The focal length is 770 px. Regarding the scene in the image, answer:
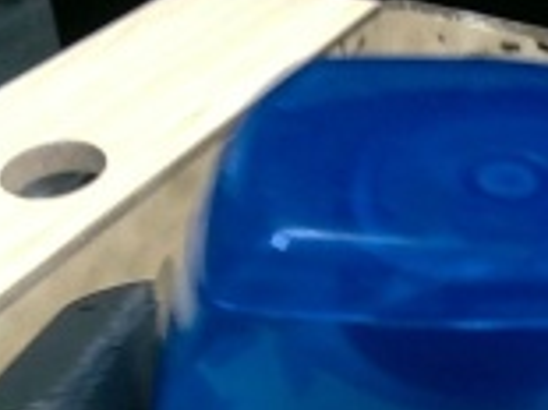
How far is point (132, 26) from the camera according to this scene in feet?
1.650

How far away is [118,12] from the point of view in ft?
5.214

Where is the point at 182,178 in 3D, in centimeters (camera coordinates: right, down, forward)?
(-2.7, -0.7, 23.6)

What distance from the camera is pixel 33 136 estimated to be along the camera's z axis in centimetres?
40.2

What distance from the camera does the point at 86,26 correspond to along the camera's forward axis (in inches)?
63.08

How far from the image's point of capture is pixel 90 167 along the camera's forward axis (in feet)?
1.243

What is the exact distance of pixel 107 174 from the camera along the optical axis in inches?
14.65

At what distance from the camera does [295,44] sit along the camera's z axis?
1.554 ft

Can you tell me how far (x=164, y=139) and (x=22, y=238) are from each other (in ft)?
0.300

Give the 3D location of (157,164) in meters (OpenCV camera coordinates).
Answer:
(-0.055, -0.019, 0.378)

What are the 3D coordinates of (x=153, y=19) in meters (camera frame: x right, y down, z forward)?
(-0.075, -0.117, 0.511)

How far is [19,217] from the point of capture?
34.8 cm

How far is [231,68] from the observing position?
17.70 inches
